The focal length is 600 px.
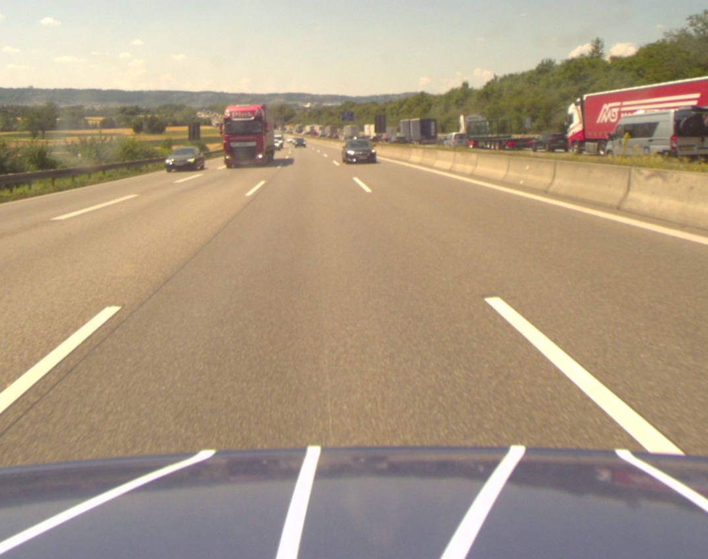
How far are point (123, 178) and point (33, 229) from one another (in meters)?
17.8

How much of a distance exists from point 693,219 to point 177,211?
434 inches

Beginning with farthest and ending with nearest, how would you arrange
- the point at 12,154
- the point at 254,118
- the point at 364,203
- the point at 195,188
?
the point at 254,118
the point at 12,154
the point at 195,188
the point at 364,203

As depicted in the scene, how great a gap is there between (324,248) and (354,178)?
49.8 feet

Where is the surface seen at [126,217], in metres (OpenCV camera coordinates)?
(-5.42, -1.45, 13.87)

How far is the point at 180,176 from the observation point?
29.3 m

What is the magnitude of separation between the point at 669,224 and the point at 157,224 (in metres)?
9.56

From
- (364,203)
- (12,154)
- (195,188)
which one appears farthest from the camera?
(12,154)

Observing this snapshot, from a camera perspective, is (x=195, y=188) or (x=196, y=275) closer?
(x=196, y=275)

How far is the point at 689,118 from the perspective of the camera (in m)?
22.7

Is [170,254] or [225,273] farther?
[170,254]

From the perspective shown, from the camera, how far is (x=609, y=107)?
35901 millimetres

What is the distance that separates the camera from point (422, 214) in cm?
1278

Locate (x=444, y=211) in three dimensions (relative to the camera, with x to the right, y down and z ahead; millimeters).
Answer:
(1887, -1505, 13174)

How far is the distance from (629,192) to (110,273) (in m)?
9.22

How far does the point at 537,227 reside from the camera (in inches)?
422

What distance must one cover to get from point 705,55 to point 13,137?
61937 millimetres

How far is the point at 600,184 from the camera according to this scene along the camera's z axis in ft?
41.7

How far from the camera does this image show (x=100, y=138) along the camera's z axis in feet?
122

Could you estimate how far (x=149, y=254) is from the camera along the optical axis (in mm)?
9147

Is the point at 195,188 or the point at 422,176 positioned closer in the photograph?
the point at 195,188

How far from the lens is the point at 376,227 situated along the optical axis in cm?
1123

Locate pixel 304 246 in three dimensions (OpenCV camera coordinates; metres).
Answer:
(-0.82, -0.54, 9.54)
